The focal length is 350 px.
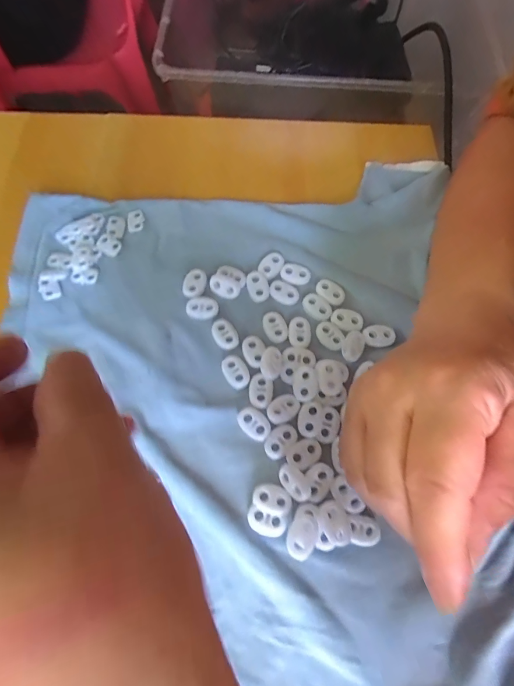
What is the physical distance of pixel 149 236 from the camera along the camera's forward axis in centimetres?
26.4

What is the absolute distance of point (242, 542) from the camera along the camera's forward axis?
0.192 meters

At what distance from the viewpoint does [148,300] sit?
24.8 cm

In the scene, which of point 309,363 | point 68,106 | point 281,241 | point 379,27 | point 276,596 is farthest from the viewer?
point 68,106

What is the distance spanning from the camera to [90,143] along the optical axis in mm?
359

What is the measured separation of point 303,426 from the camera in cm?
21.3

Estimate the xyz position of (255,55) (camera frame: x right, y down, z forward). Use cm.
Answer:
(-0.2, -38.9, 46.9)

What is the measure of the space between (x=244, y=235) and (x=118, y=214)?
0.327 feet

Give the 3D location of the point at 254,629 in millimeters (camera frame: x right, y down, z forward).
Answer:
(-1, 150, 181)

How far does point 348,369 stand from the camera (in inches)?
9.00

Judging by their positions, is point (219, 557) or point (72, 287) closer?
point (219, 557)

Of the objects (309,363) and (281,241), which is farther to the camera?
(281,241)

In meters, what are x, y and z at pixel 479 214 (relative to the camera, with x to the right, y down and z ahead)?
(0.141, -0.082, 0.220)

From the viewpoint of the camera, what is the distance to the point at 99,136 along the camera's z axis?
13.72 inches

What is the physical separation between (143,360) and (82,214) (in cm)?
13.2

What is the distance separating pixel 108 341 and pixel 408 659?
0.814 ft

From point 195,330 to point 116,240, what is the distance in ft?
0.319

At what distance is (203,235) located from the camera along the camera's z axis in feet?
0.882

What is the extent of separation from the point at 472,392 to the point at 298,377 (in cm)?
10.9

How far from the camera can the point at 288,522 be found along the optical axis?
0.640ft

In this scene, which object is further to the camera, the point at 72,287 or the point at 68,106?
the point at 68,106

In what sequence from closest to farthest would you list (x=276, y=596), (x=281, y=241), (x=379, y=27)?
(x=276, y=596), (x=281, y=241), (x=379, y=27)

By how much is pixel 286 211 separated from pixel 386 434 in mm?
200
